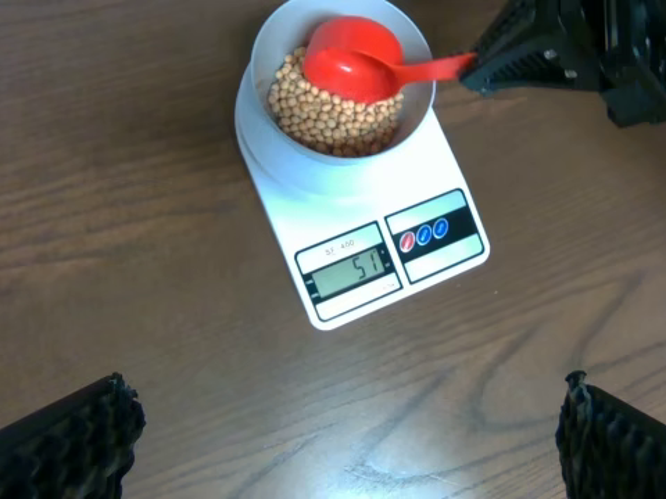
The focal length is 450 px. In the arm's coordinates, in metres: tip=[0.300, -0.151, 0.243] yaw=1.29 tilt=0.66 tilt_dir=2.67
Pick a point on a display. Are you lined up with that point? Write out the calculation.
Display: pixel (360, 268)
Where the gripper would land, going straight down: (302, 356)
Gap right in the picture ≈ 0.039 m
Gap up in the picture ≈ 0.065 m
Picture right, in the arm's axes = (cos(yaw), sin(yaw)) = (cos(1.29), sin(1.29)) = (0.277, 0.961)
Picture up, in the arm's axes = (-sin(yaw), cos(yaw)) = (-0.961, 0.277)
Move = gap right × picture right + gap up × picture up = 0.039 × (0.277, 0.961) + 0.065 × (-0.961, 0.277) = (-0.052, 0.055) m
Goal = tip + move = (0.300, -0.151) + (-0.052, 0.055) = (0.248, -0.096) m
Distance to move = √((-0.052)² + 0.055²) = 0.076 m
Lined up (within 0.02 m)? 0.076 ≥ 0.02, so no
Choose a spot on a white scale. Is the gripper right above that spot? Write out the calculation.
White scale: pixel (375, 221)
Where the gripper would land, going straight down: (302, 356)
Gap right in the picture ≈ 0.049 m
Gap up in the picture ≈ 0.101 m
Picture right, in the arm's axes = (cos(yaw), sin(yaw)) = (cos(1.29), sin(1.29)) = (0.277, 0.961)
Picture up, in the arm's axes = (-sin(yaw), cos(yaw)) = (-0.961, 0.277)
Move = gap right × picture right + gap up × picture up = 0.049 × (0.277, 0.961) + 0.101 × (-0.961, 0.277) = (-0.083, 0.075) m
Goal = tip + move = (0.300, -0.151) + (-0.083, 0.075) = (0.217, -0.076) m
Distance to move = √((-0.083)² + 0.075²) = 0.112 m
Lined up (within 0.02 m)? 0.112 ≥ 0.02, so no
